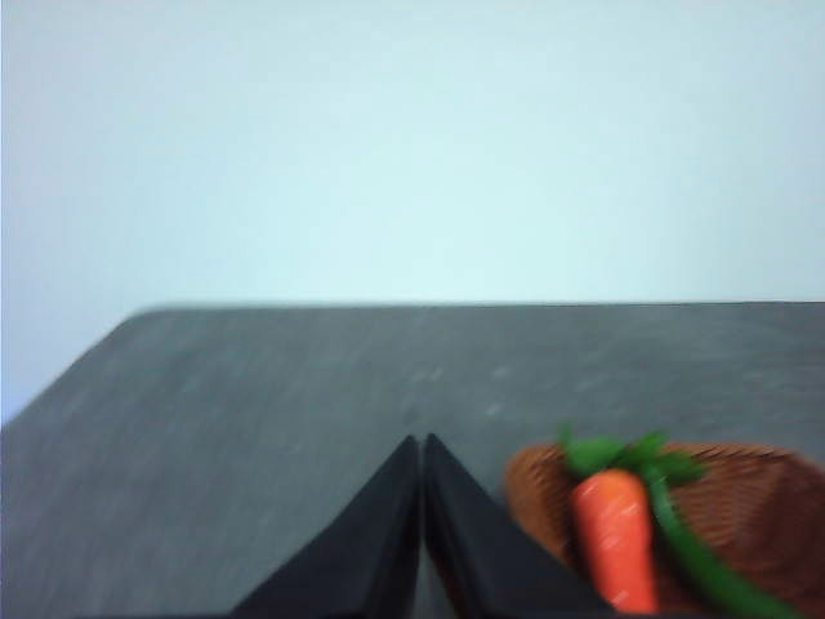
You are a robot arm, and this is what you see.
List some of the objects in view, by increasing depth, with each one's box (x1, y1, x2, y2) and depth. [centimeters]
- orange carrot: [572, 469, 657, 613]; 32.2 cm
- brown bowl: [505, 444, 825, 619]; 37.1 cm

